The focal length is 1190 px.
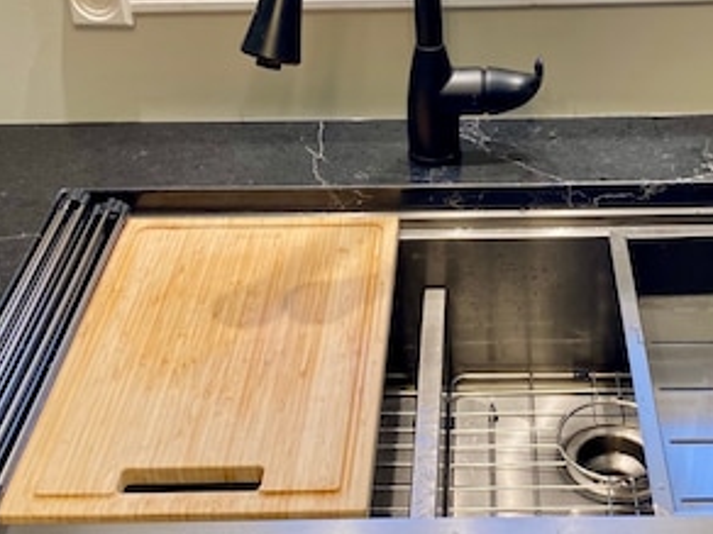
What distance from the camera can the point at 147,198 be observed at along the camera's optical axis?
1332 mm

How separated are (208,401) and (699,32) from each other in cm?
71

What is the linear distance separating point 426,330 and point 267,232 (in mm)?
203

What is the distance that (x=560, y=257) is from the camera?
49.8 inches

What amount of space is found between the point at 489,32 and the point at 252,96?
0.95 feet

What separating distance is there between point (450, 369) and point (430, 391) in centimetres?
19

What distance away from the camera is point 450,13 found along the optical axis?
4.43ft

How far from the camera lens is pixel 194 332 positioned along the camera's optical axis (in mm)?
1151

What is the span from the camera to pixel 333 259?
1.23 m

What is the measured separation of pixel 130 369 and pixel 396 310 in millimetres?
312

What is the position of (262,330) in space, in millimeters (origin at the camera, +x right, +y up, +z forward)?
(-88, -61, 1143)

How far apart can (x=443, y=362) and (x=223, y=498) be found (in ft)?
1.16

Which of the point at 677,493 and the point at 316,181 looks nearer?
the point at 677,493

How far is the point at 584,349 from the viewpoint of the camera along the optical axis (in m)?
1.30

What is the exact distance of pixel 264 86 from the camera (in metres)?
1.42

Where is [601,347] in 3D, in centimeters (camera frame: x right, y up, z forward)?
(27, -9, 130)

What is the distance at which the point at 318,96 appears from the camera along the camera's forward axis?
142cm

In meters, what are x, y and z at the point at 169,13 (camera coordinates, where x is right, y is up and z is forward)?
(-0.21, 0.29, 1.38)

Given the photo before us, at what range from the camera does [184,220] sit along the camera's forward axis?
1.31 m
